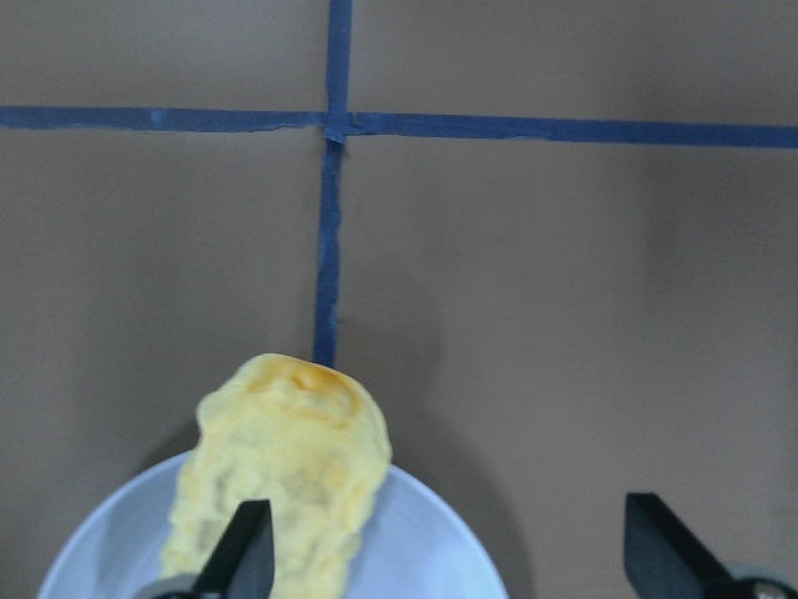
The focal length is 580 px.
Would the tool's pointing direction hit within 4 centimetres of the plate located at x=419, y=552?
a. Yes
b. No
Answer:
b
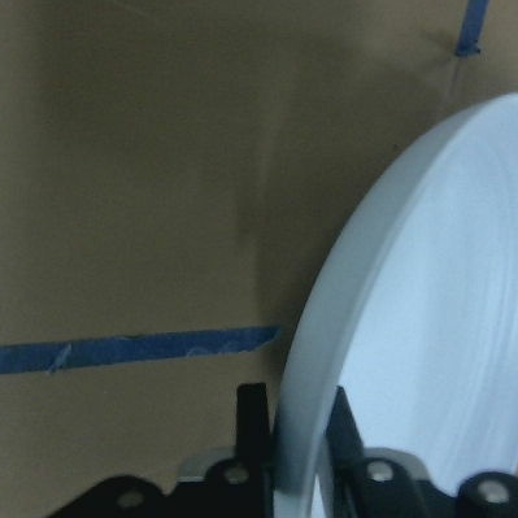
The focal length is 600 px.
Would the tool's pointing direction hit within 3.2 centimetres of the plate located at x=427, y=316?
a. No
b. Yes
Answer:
a
